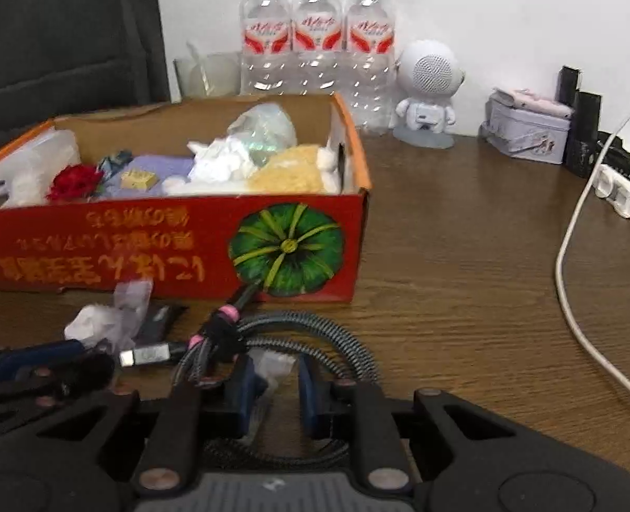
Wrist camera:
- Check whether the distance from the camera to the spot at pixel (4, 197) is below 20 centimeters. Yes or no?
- No
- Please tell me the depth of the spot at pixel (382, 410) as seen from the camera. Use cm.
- 8 centimeters
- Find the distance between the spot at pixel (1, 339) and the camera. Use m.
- 0.18 meters
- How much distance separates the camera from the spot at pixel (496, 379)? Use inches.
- 7 inches
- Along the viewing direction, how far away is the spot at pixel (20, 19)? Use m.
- 0.31 meters
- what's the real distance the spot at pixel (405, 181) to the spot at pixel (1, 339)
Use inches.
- 14 inches
